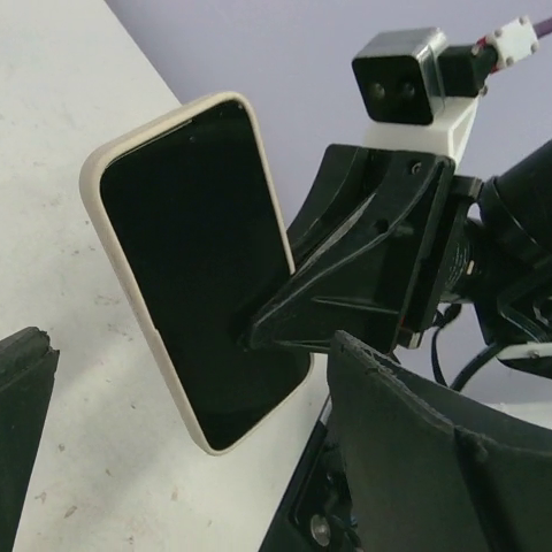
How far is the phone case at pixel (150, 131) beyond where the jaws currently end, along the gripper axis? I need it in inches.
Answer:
Something like 2.5 in.
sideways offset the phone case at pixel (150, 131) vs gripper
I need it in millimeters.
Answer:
Best guess: 14 mm to the left.
